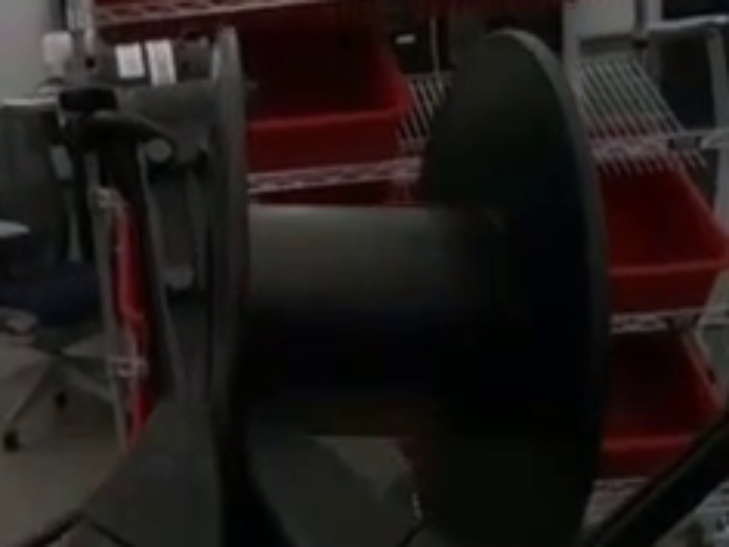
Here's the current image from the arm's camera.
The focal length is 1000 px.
Question: I need the actual distance from the dark spool at 387,313 to the point at 705,412, not the on-screen one. A rough figure will do.
Answer: 7 feet

Question: What is the depth value of the point at 23,505? A rough figure will do.
Answer: 9 feet.

Question: Check: the dark spool at 387,313 nearer than 1 foot to camera? Write 1 for yes and 0 for no.
Answer: 1

Question: distance from camera to the point at 705,412? A rough figure will do.
Answer: Looks like 7 feet.

Question: I'd like the distance from the camera to the point at 50,313. A rough figure will do.
Answer: Maybe 10 feet.

Question: What's the as-the-crow-flies distance from the point at 140,156 to the point at 23,505? A rough figure will do.
Answer: I'd say 8 feet.

Question: Give the depth of the point at 644,329 relative to the camera. A rough figure will do.
Answer: Approximately 7 feet.

Question: Is the point at 140,156 in front of the point at 257,162, as seen from the camera? Write 1 for yes and 0 for no.
Answer: 1

